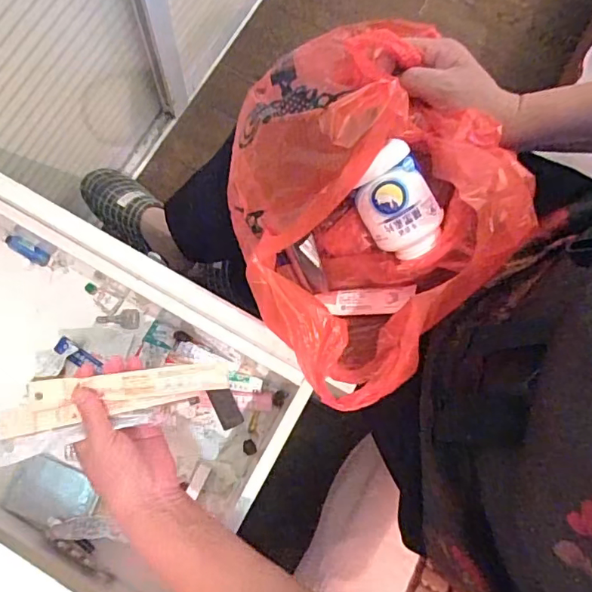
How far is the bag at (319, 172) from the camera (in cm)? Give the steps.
Edges: (274, 66), (441, 321)
True span ≈ 25.3 cm
Span in pixels = √((441 − 274)² + (321 − 66)²) = 305 px
Focal length ≈ 510 px
Depth = focal length × true span ÷ span in pixels = 510 × 25.3 ÷ 305 = 42.3 cm
